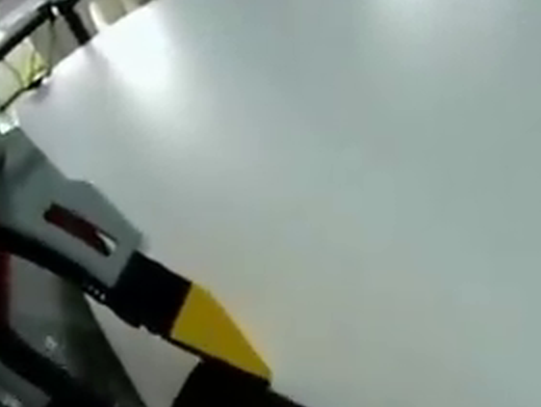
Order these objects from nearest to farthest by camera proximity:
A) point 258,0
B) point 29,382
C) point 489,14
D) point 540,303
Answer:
point 29,382 → point 540,303 → point 489,14 → point 258,0

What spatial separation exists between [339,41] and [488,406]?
0.30 metres

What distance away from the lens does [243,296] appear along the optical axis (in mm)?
187

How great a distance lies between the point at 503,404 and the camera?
0.12 meters

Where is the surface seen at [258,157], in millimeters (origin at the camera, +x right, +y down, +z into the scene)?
(-8, -29, 254)

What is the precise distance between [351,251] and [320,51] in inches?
8.33

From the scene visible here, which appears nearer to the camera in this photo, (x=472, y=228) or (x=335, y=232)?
(x=472, y=228)

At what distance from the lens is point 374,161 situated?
8.68 inches

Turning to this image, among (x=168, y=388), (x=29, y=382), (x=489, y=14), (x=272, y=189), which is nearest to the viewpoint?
(x=29, y=382)

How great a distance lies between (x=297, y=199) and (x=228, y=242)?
43mm

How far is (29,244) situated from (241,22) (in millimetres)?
396

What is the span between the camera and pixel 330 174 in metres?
0.22

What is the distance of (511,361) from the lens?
0.13 metres

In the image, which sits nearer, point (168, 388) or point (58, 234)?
point (58, 234)

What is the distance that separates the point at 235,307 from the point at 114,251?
0.247 feet

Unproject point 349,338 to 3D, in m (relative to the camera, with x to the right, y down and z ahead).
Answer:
(0.032, 0.055, 0.156)

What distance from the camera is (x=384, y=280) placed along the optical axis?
16.9 centimetres

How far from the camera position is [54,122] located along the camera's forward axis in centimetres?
44.6

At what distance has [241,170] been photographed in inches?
9.83

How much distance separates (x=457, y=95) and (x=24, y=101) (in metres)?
0.67

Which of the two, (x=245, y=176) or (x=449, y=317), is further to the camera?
(x=245, y=176)

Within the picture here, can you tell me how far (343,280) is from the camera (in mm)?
175

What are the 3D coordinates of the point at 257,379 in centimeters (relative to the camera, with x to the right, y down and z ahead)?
(-0.6, 6.7, 14.6)
